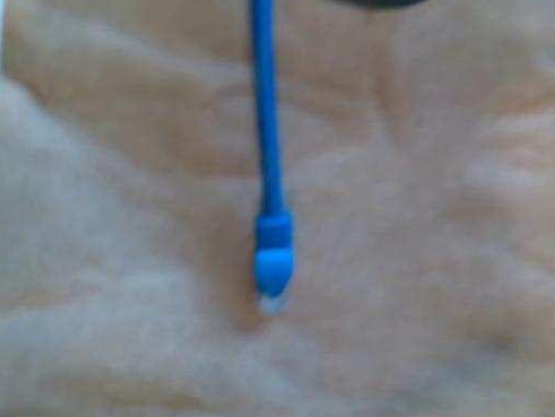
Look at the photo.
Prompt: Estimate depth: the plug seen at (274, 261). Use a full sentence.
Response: Along the camera's viewing axis, the plug seen at (274, 261) is 24.0 centimeters out.

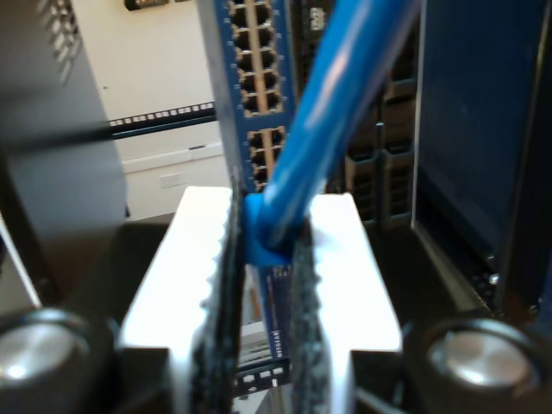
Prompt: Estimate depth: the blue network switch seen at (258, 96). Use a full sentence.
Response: Along the camera's viewing axis, the blue network switch seen at (258, 96) is 36.6 centimeters out.

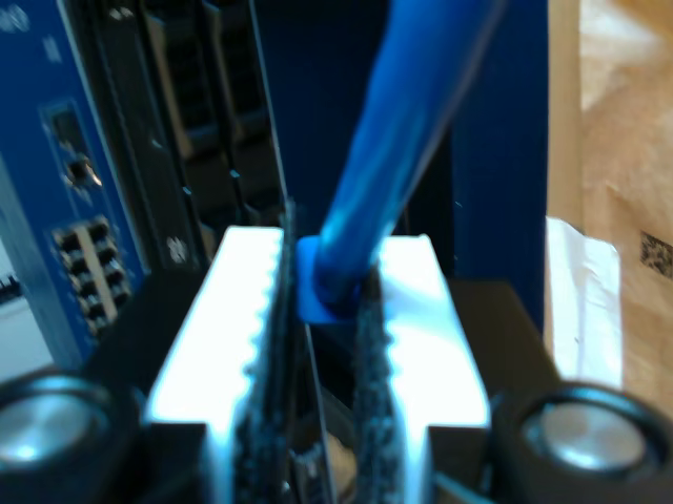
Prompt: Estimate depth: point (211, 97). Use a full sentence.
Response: Along the camera's viewing axis, point (211, 97) is 32.8 centimeters out.

